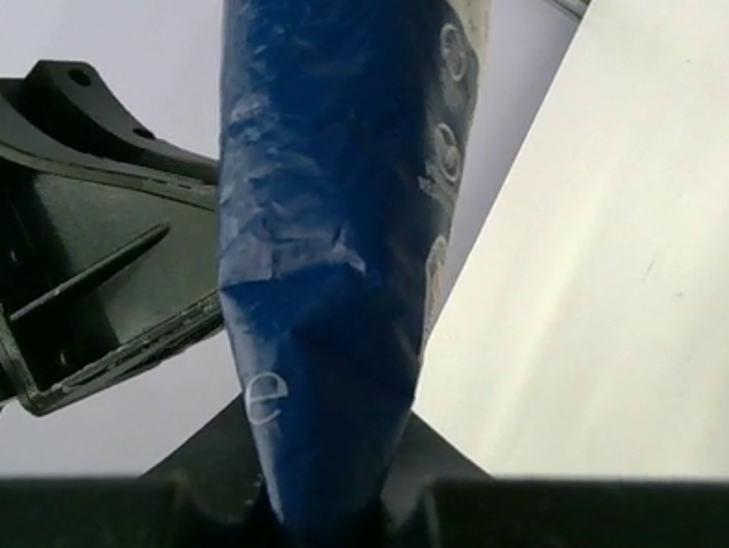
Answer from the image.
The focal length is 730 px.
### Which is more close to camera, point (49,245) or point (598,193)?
point (49,245)

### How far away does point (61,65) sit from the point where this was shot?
22cm

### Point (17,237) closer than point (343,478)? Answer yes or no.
no

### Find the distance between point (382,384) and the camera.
8cm

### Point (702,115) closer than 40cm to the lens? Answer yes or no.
no

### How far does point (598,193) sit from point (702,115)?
11cm

